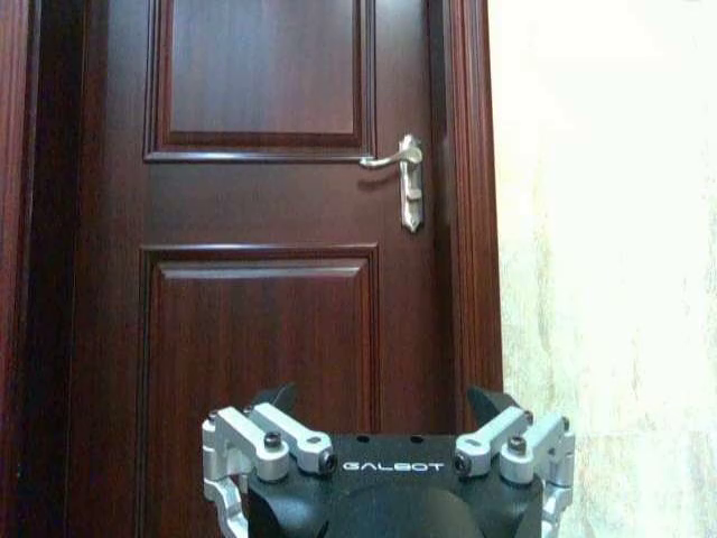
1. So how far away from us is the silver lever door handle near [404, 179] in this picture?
Roughly 70.0 cm
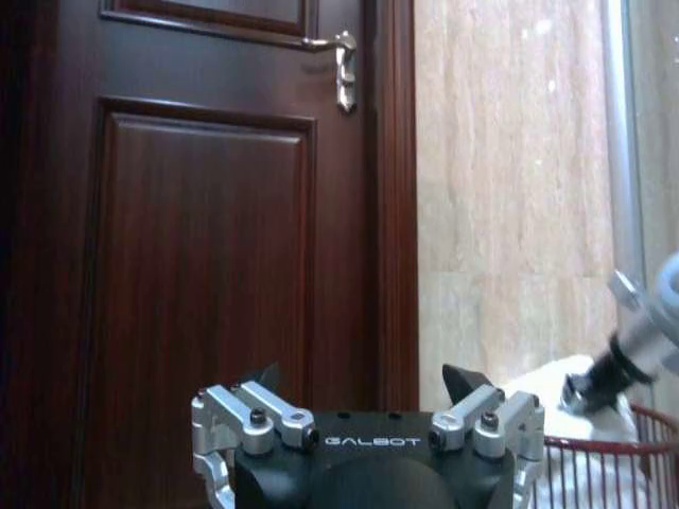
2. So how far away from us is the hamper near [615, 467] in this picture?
Roughly 46.7 cm
